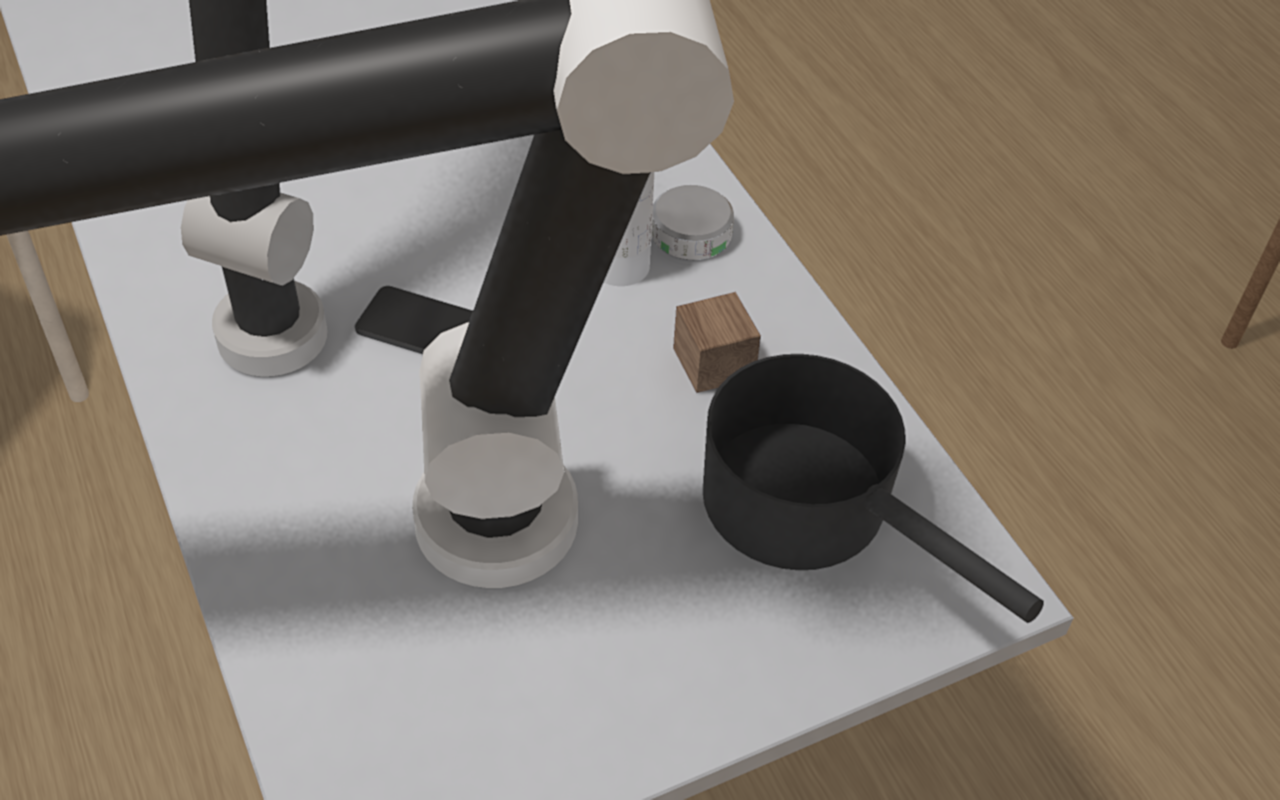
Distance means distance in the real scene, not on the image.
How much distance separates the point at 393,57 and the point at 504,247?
0.18m

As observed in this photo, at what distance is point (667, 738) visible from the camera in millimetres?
1181

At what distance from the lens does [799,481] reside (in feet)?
4.42

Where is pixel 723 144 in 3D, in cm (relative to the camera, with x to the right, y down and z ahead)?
(15.1, -46.3, 270.5)

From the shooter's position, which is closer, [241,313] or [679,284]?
[241,313]

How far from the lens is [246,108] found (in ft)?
2.99

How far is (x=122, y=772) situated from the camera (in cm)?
187.0

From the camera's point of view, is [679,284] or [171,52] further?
[171,52]

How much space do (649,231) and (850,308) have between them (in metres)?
1.02

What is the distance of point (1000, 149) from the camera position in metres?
2.72

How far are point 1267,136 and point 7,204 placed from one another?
2.44 metres

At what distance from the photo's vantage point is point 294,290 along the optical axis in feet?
4.58

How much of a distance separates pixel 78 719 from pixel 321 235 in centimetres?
79.3

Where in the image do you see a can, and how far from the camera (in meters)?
(692,222), 1.522 meters

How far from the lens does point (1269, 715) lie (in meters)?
1.98

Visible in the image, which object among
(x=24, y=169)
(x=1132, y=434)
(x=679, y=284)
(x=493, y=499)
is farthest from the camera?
(x=1132, y=434)

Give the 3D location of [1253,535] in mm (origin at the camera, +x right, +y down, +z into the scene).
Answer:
(892, 197, 2170)

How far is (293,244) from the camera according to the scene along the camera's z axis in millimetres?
1333

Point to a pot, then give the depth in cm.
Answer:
[821, 458], 136.6 cm
